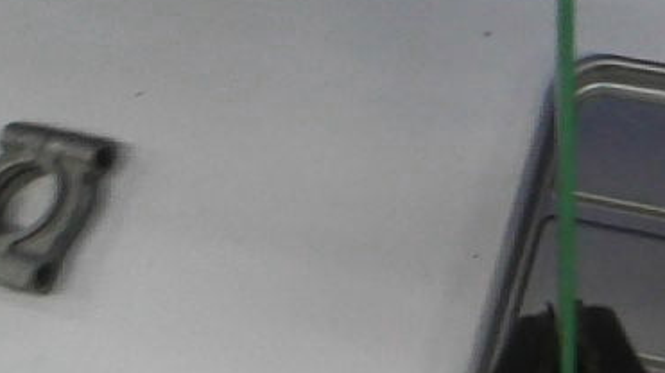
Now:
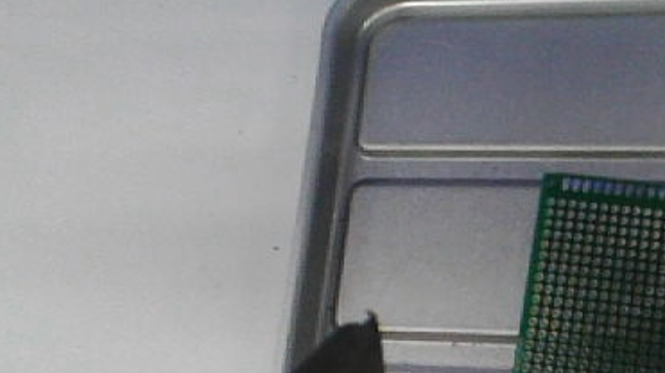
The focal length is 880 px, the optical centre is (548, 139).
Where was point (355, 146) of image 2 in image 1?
[550, 188]
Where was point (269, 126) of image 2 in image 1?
[485, 158]
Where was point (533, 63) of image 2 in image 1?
out of view
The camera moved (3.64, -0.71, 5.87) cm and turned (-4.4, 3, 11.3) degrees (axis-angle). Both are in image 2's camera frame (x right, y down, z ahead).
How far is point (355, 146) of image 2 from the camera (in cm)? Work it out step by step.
Match in image 1: (550, 188)
Lens distortion: small
Corrected for the turn = (550, 188) rotated by (4.4, -3, -11.3) degrees = (507, 124)
Disparity in x = 507 − 355 = 152 px
Pixels from centre = 507 − 548 = -41 px
Depth = (focal length × move right − pixels from centre × move ahead) / disparity = (880 × 3.64 − (-41) × 5.87) / 152 = (3203.2 − (-240.67)) / 152 = 3443.87 / 152 = 22.7 cm
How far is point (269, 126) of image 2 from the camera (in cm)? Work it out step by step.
Match in image 1: (485, 158)
Lens distortion: small
Corrected for the turn = (485, 158) rotated by (4.4, -3, -11.3) degrees = (437, 107)
Disparity in x = 437 − 269 = 168 px
Pixels from centre = 437 − 548 = -111 px
Depth = (focal length × move right − pixels from centre × move ahead) / disparity = (880 × 3.64 − (-111) × 5.87) / 168 = (3203.2 − (-651.57)) / 168 = 3854.77 / 168 = 22.9 cm
